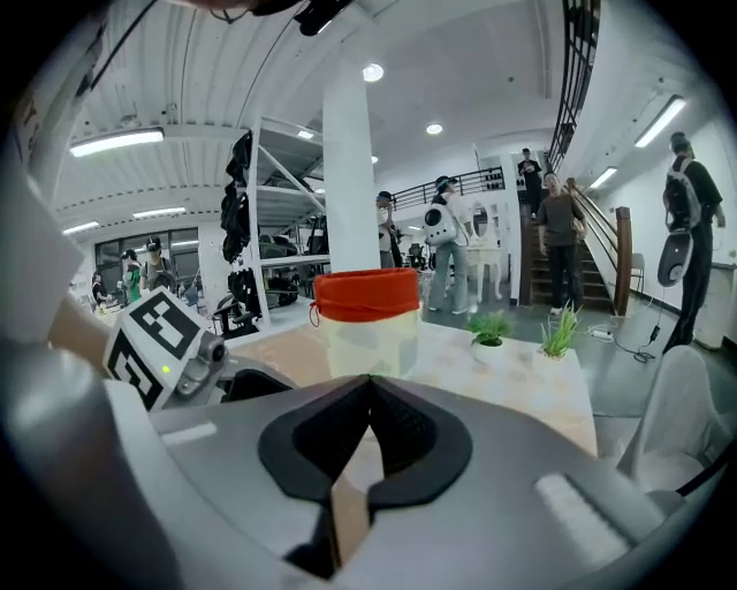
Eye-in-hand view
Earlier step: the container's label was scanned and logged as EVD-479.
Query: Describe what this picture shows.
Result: A fisheye view over a gripper shows a pale container with a red-orange top and some greenery on a table, in a large white room with people, shelves and a staircase.
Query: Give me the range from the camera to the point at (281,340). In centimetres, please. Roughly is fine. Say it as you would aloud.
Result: Forty-six centimetres
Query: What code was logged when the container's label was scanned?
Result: The logged code was EVD-479.
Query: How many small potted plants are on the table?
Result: There are two small potted plants on the table.
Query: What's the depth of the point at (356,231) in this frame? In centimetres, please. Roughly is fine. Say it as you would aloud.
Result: One hundred two centimetres
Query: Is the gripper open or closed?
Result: Closed, with the tips touching
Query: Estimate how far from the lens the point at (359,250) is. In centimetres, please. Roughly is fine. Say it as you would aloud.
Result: One hundred five centimetres
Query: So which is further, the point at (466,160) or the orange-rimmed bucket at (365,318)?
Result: The point at (466,160)
